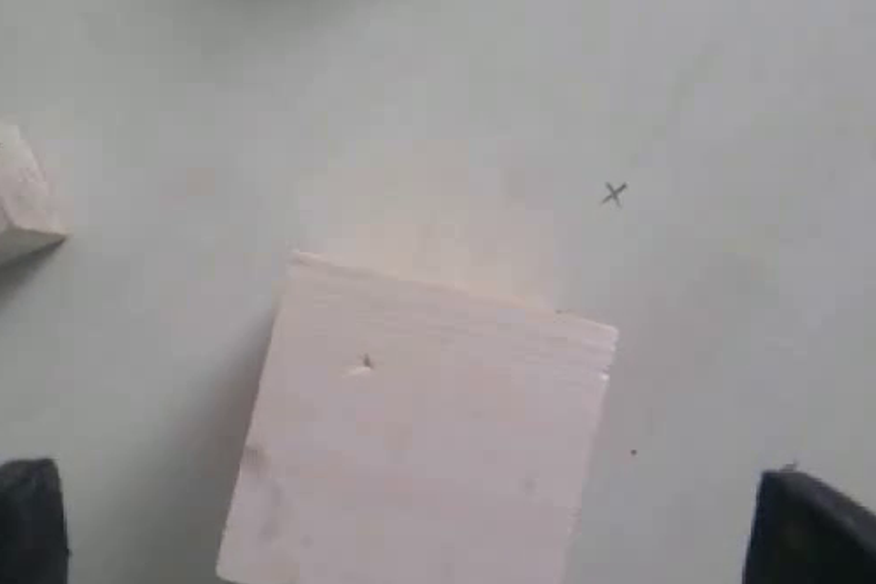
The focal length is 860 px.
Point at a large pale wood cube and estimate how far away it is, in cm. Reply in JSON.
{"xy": [415, 468], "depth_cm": 20.3}
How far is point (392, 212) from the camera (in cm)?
28.2
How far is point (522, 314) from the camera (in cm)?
20.4
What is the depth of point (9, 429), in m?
0.282
